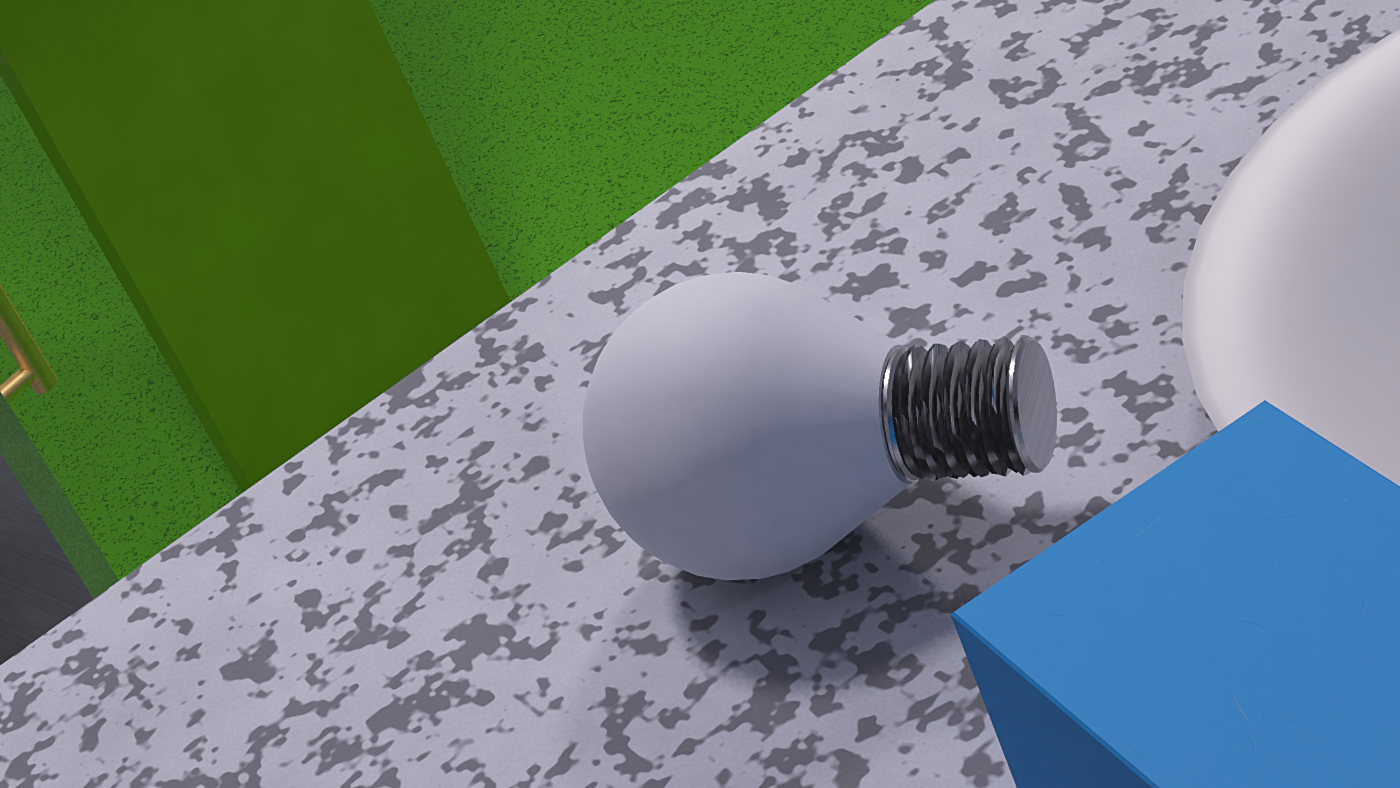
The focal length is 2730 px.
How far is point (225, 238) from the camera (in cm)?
169.2
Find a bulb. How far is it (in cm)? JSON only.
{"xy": [791, 422], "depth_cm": 49.4}
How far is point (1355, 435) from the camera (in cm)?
48.8
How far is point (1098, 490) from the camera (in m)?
0.52
